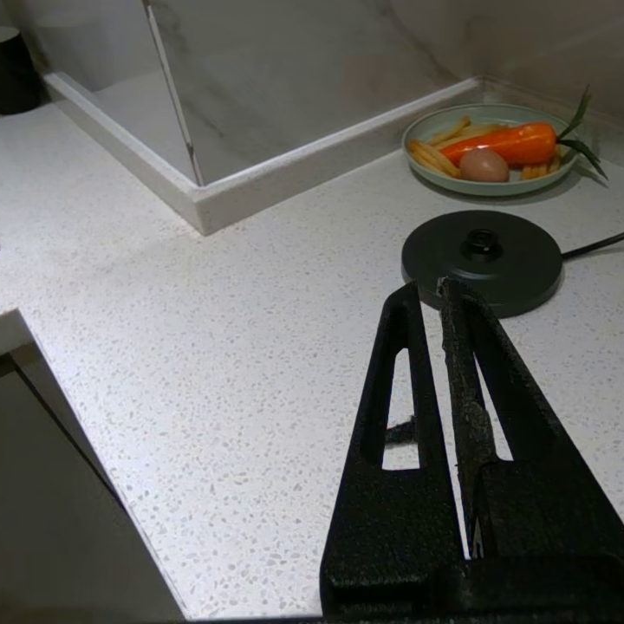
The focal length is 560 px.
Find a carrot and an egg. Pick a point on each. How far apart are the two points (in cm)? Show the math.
Carrot: at (523, 144), depth ≈ 57.9 cm
Egg: at (484, 167), depth ≈ 56.5 cm
Offset across the image ≈ 5.1 cm
Depth offset = 57.9 − 56.5 = 1.4 cm
Straight-line distance = √(offset across the image² + depth offset²) = √(5.1² + 1.4²) = 5.3 cm
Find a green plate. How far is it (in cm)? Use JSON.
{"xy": [488, 113], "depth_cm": 65.6}
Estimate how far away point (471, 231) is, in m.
0.49
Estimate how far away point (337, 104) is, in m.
0.60
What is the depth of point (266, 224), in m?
0.57
